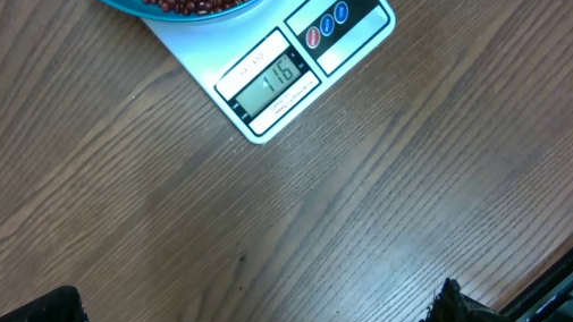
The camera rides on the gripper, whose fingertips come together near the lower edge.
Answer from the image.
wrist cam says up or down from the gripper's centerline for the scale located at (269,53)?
Up.
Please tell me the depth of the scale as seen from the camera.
Around 283mm.
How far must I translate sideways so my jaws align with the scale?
4mm right.
